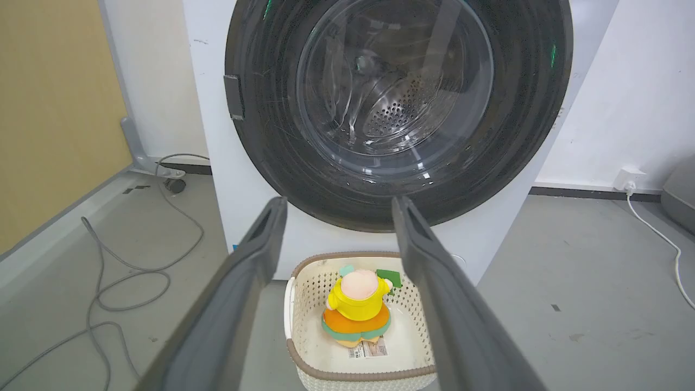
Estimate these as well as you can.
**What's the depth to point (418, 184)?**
49.3 cm

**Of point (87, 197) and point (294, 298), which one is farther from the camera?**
point (87, 197)

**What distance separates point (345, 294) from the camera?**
51.6 cm

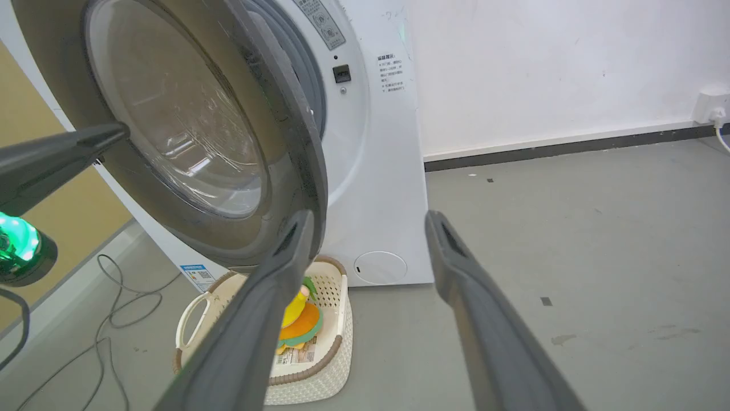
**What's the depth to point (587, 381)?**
43.9 cm

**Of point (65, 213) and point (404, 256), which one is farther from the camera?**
point (65, 213)

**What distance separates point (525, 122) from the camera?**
89.2 cm

